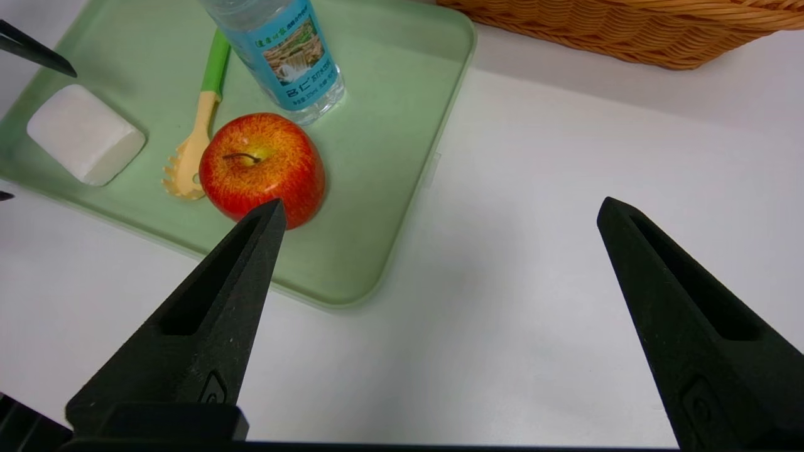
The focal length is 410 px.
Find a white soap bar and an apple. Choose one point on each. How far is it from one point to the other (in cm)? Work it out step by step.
White soap bar: pixel (79, 130), depth ≈ 32.8 cm
Apple: pixel (260, 167), depth ≈ 25.3 cm
Difference in the image plane ≈ 18.0 cm
Depth difference = 32.8 − 25.3 = 7.5 cm
Straight-line distance = √(difference in the image plane² + depth difference²) = √(18.0² + 7.5²) = 19.5 cm
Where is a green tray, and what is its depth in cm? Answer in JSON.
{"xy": [135, 43], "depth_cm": 38.8}
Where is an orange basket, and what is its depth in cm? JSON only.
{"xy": [668, 33], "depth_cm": 27.4}
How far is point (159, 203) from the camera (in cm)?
33.1
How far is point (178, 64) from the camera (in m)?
0.37
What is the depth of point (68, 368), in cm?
29.9
